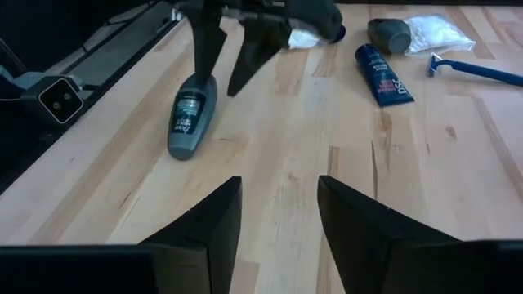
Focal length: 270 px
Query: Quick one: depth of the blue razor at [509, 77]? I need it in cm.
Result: ~33.0 cm
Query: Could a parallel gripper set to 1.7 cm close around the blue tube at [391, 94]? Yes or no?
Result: no
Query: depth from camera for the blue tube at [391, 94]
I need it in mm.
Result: ~324 mm
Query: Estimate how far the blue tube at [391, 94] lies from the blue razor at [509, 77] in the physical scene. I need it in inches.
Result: ~6.1 in
